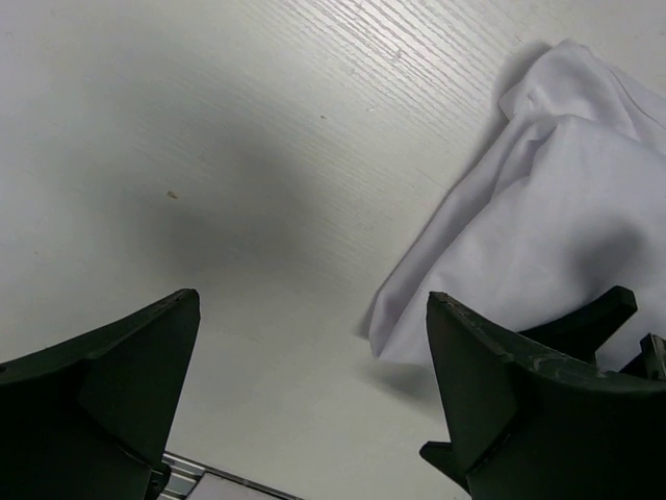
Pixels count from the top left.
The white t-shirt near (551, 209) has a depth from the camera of 10.5 inches.
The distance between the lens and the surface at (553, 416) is 2.6 inches.
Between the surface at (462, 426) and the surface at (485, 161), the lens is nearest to the surface at (462, 426).
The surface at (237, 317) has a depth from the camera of 11.4 inches.
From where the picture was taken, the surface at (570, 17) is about 8.7 inches away.
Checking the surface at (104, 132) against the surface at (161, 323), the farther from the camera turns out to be the surface at (104, 132).
